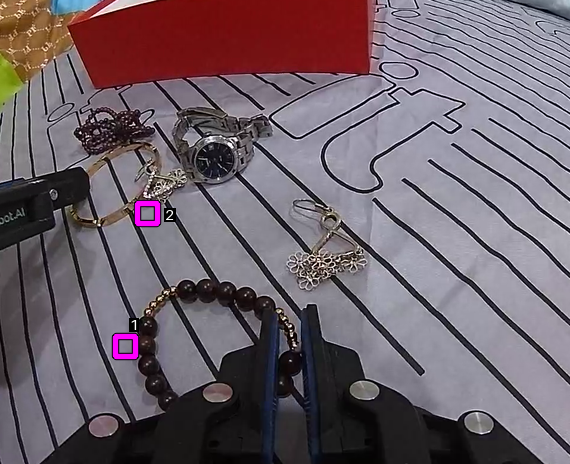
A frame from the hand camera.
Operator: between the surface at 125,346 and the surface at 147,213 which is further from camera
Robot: the surface at 147,213
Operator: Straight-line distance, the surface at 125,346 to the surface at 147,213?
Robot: 6.8 centimetres
